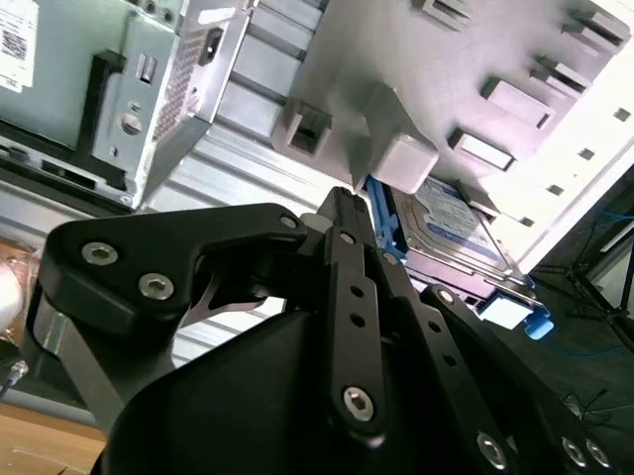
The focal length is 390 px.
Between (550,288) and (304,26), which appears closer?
(304,26)

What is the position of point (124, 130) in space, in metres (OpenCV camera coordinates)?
(-0.086, -0.047, 0.175)

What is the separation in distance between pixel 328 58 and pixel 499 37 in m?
0.132

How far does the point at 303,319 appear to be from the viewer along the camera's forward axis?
0.089 meters

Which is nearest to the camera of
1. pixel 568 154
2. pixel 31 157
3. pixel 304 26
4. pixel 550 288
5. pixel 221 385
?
pixel 221 385

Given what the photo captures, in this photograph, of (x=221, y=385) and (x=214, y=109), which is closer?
(x=221, y=385)

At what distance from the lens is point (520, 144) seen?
1.114ft

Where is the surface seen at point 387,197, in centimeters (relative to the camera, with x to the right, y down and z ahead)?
(5.2, -2.7, 28.3)

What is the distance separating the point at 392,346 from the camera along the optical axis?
0.093m

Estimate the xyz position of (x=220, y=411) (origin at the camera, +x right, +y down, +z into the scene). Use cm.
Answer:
(-1.5, 2.7, 6.0)

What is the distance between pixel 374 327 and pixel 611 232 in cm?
151.9

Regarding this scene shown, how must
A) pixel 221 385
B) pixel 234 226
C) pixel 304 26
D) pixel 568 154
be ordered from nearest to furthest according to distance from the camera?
pixel 221 385 → pixel 234 226 → pixel 304 26 → pixel 568 154

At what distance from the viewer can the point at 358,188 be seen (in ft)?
1.069

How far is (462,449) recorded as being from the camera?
64 mm

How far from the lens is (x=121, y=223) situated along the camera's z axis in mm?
84

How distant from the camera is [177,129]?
289mm

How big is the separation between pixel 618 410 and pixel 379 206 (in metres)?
2.162

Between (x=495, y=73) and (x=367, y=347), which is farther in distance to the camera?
(x=495, y=73)

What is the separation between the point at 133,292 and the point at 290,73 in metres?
0.290

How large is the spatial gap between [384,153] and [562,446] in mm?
157

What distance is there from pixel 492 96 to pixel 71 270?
1.068 feet

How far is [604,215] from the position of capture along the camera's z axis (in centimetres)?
126.9

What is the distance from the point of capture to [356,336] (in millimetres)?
79
